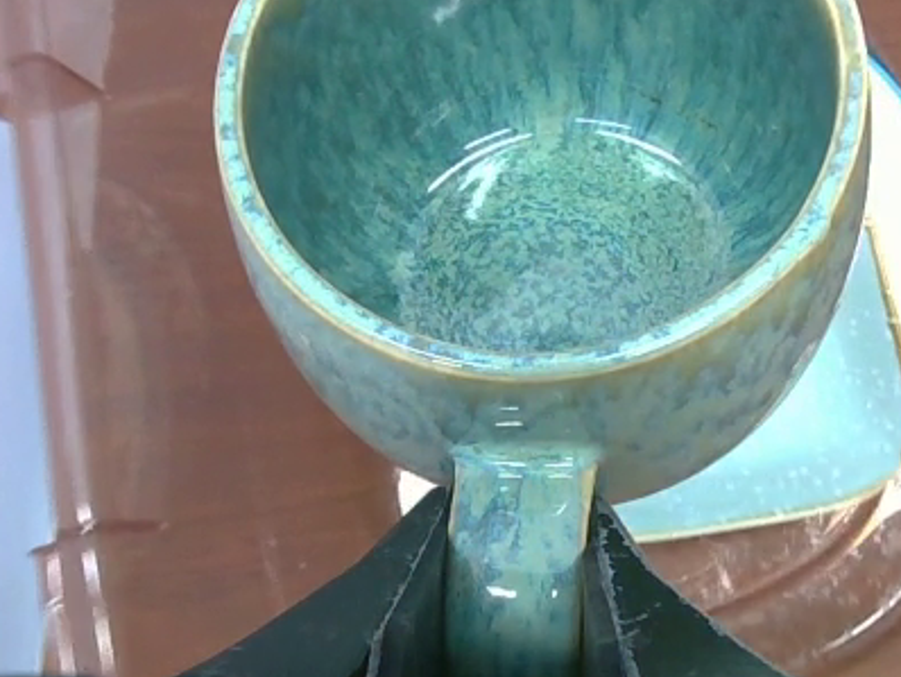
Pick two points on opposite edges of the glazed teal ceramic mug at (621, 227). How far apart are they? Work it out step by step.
Physical size ≈ 8.5 cm
Endpoints: (307, 374), (865, 113)
Apparent size = √((865 - 307)² + (374 - 113)²) = 616 px
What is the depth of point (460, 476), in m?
0.121
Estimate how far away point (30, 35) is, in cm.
25.0
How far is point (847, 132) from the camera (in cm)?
11.7
